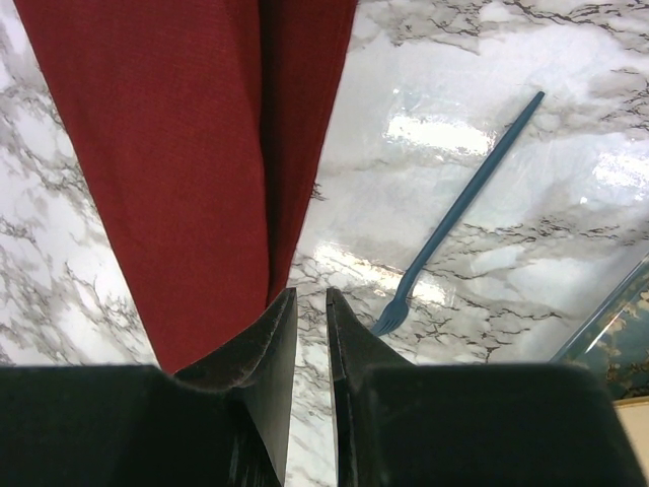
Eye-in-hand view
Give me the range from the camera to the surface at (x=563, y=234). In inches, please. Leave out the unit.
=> 7.8
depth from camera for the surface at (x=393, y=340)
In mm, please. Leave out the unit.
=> 256
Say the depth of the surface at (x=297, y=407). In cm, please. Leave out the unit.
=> 30.7
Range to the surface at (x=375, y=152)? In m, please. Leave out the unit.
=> 0.239
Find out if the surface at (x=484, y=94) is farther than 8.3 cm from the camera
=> Yes
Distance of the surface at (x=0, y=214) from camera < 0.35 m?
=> No
